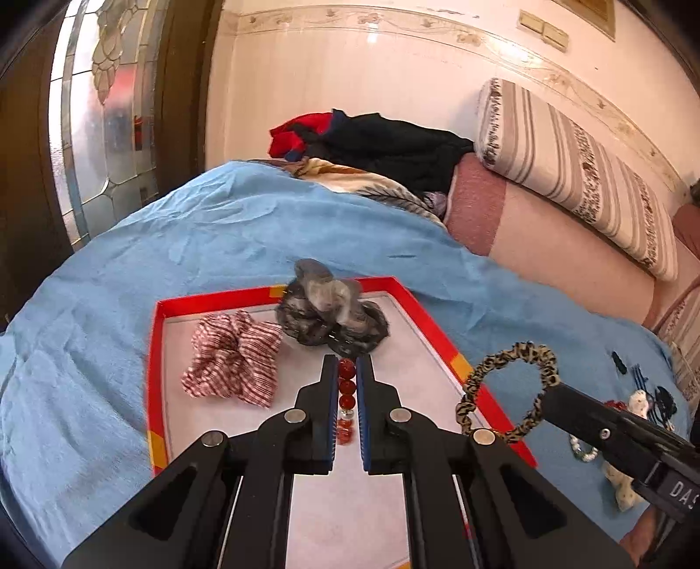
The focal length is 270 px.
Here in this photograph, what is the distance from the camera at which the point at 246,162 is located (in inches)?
19.34

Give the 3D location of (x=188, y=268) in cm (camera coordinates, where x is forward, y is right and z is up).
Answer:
(29.0, -19.7, 3.0)

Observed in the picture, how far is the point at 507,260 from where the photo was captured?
0.507 m

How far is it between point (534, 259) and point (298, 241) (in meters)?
0.493

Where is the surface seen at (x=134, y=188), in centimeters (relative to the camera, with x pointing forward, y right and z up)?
(59.1, -66.5, 32.4)

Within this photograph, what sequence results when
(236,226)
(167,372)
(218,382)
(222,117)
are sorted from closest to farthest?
(218,382) → (167,372) → (236,226) → (222,117)

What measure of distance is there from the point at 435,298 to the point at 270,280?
20.7 cm

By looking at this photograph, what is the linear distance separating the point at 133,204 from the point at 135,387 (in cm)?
75.8

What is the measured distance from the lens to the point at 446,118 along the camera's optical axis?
2.035 feet

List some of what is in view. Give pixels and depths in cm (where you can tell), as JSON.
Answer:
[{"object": "white scrunchie", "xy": [637, 405]}, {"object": "red checked scrunchie", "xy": [232, 355], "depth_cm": 18.1}, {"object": "leopard-print hair tie", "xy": [512, 390]}, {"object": "red-rimmed white tray", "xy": [438, 337], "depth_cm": 26.2}, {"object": "red bead bracelet", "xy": [347, 385]}, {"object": "grey-black scrunchie", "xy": [333, 313], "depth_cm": 19.6}]

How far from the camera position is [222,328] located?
0.642ft

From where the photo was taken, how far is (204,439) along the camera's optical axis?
6.3 centimetres

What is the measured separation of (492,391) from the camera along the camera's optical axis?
0.803 feet

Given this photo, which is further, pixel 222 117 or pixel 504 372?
pixel 222 117

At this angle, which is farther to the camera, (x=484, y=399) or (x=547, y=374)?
(x=484, y=399)

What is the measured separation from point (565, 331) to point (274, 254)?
1.584 ft

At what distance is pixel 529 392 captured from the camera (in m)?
0.250

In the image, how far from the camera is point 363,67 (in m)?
0.591
